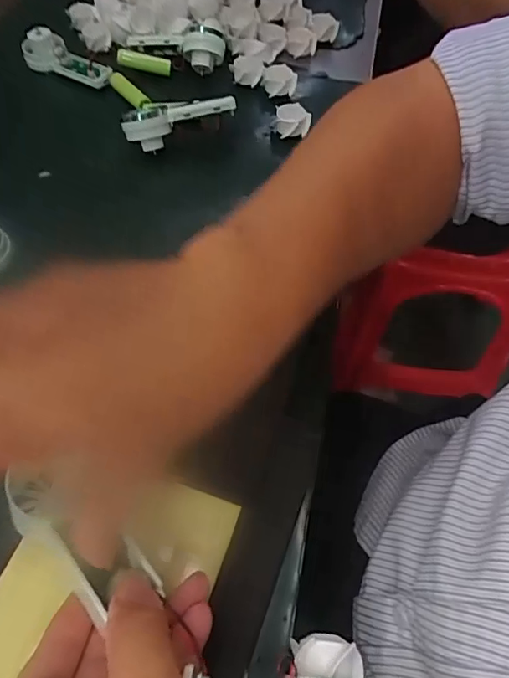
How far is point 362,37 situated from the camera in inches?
20.33

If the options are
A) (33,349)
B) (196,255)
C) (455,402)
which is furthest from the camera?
(455,402)

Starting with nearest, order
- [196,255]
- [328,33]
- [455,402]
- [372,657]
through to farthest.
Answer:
1. [196,255]
2. [372,657]
3. [328,33]
4. [455,402]

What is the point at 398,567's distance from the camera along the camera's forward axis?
30.5 cm

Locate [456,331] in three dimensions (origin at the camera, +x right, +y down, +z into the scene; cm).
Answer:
(46.6, -1.6, 115.7)

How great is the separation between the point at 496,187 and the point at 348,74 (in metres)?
0.28

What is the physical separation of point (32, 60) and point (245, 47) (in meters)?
0.20

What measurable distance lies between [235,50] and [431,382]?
2.403 feet

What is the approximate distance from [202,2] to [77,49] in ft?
0.43

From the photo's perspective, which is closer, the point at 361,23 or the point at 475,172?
the point at 475,172

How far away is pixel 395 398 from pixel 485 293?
1.065 feet

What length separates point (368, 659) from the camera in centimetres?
29.1

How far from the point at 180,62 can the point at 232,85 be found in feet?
0.18

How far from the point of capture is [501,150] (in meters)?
0.26

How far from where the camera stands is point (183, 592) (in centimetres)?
21.7

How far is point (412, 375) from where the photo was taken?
39.34 inches

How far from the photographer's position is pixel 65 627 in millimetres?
217

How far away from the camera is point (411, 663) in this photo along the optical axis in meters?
0.27

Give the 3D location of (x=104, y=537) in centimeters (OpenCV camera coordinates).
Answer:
(-6.6, 8.8, 22.2)

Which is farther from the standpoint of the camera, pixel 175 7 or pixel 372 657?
pixel 175 7

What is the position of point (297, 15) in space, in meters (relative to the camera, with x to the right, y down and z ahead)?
(0.043, -0.323, 0.501)

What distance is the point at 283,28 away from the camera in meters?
0.50

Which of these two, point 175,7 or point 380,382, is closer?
point 175,7
